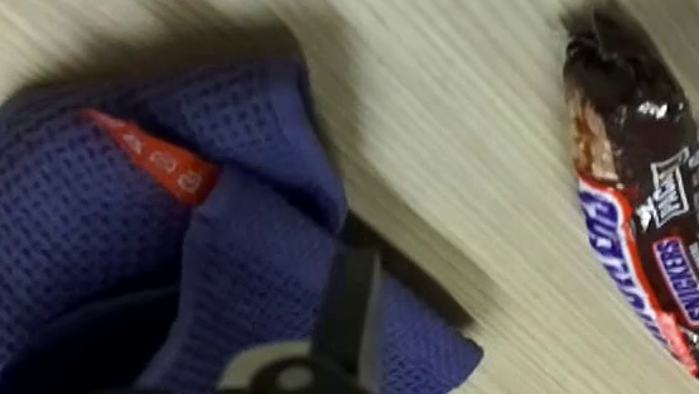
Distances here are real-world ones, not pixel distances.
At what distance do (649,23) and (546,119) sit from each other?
0.041m

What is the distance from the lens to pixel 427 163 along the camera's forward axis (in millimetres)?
274

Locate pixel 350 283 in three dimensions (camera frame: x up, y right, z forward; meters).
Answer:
(-0.013, 0.000, 0.145)

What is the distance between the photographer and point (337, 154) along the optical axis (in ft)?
0.912

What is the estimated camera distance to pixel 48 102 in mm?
259

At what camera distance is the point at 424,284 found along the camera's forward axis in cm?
31.2

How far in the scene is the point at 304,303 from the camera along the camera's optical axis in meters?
0.282

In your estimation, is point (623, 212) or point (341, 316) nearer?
point (341, 316)

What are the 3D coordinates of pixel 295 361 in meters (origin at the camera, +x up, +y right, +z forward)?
(-0.021, -0.006, 0.118)

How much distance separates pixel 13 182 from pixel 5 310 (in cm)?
3.9

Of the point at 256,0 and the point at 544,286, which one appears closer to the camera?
the point at 256,0

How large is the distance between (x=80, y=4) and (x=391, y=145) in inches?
3.67

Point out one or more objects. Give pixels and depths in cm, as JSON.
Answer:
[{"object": "navy cloth", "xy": [67, 240], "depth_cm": 26.9}]

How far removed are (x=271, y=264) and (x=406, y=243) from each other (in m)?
0.051

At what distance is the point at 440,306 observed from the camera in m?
0.319

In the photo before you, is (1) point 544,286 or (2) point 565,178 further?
(1) point 544,286

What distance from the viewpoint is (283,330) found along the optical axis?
283 mm

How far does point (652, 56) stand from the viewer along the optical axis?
0.708 feet
